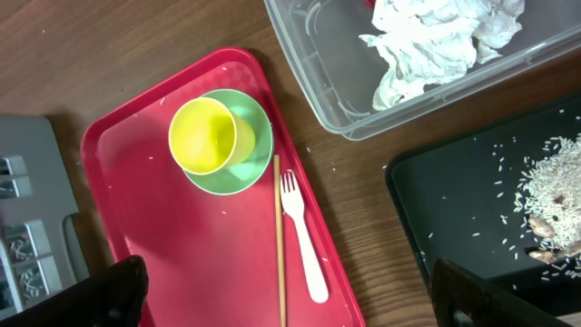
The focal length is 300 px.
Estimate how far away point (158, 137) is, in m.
0.408
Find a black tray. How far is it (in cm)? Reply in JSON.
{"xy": [442, 176], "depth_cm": 32.0}
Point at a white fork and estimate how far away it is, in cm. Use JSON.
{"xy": [293, 204], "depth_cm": 35.2}
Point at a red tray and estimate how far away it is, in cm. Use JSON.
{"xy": [206, 249], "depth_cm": 39.2}
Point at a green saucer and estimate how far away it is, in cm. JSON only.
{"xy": [227, 182], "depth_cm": 33.9}
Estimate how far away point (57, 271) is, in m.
0.394
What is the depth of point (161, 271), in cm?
41.0
